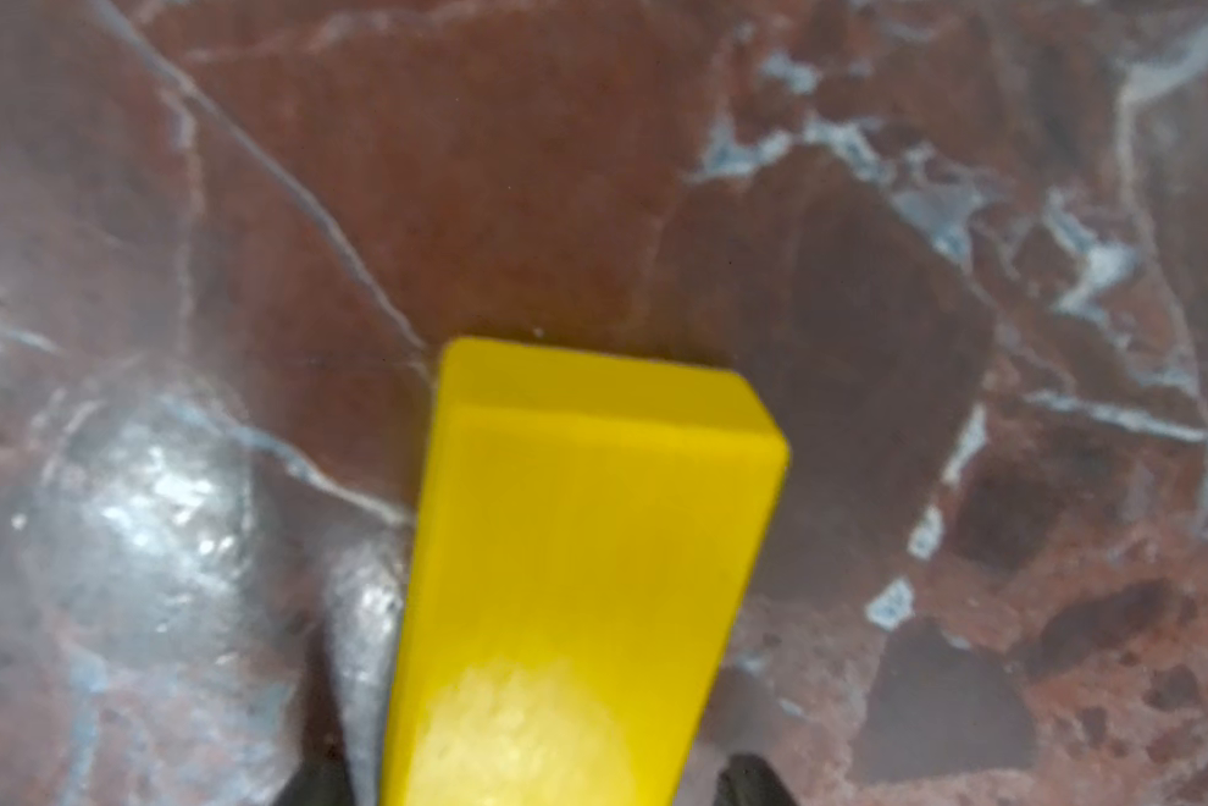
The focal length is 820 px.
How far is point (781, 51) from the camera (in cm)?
6.9
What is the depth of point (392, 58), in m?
0.066
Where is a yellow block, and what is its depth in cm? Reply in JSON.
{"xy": [598, 469], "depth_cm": 6.6}
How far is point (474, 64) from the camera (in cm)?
6.7
